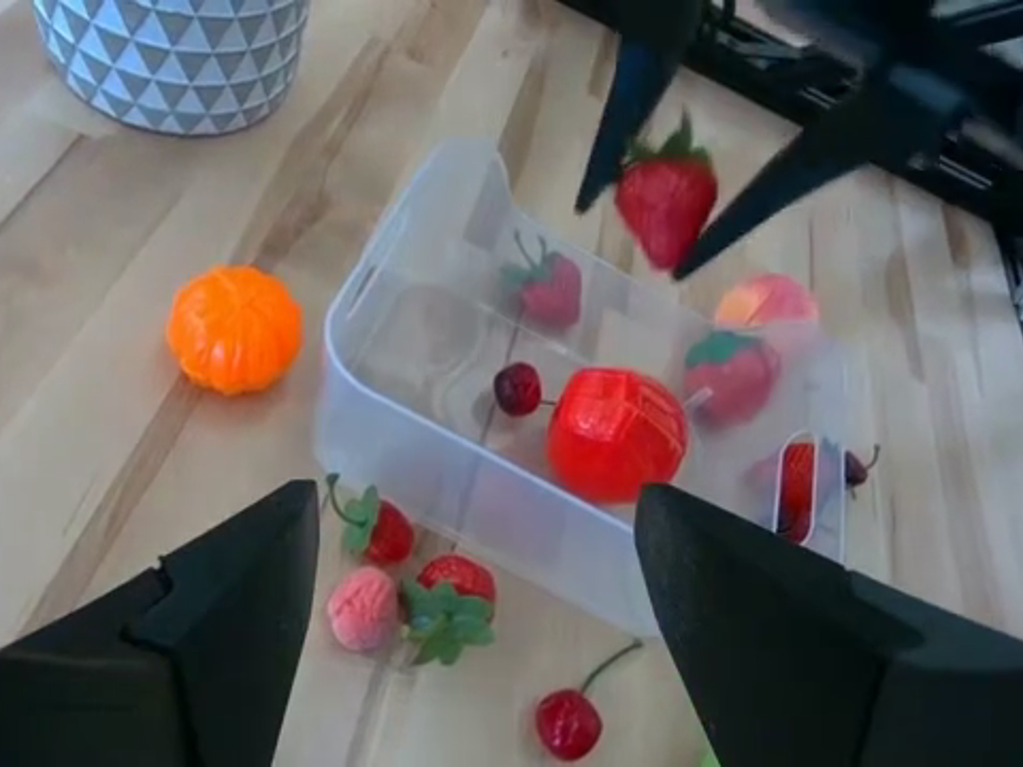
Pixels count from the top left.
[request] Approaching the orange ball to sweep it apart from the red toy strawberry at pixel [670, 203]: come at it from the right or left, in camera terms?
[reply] Right
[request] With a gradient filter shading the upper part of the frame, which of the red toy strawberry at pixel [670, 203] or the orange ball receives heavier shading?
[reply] The red toy strawberry
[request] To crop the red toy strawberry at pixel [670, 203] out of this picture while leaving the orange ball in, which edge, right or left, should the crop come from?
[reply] Right
